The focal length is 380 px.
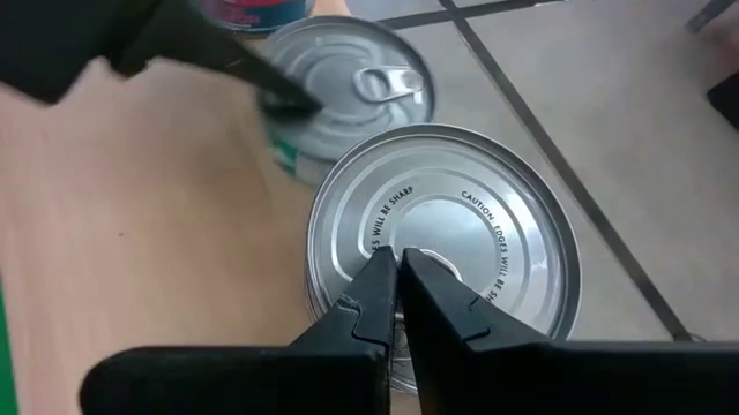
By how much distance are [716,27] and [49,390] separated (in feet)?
9.397

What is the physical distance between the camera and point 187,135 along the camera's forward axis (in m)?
0.178

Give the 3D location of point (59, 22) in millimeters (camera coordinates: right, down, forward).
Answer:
(-73, -44, 87)

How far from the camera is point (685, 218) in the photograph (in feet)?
4.816

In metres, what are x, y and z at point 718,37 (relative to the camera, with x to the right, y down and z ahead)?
(1.819, -0.891, 1.930)

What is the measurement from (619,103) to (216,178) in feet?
6.365

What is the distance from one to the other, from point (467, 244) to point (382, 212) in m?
0.029

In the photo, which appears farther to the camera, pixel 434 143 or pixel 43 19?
pixel 434 143

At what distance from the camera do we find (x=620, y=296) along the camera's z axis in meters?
1.292

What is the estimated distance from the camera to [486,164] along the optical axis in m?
0.131

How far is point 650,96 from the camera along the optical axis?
1692 millimetres

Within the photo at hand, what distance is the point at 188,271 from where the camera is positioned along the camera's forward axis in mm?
155

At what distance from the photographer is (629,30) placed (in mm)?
1845

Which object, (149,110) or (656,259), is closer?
(149,110)

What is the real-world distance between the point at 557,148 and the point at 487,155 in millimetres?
1544

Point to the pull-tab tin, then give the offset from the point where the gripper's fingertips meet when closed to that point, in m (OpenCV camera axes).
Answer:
(348, 85), offset (-0.020, -0.075, 0.063)

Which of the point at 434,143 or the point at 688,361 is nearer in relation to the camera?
the point at 688,361

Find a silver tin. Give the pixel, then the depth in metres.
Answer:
[445, 247], 0.118 metres

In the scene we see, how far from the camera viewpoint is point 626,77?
1.710 meters
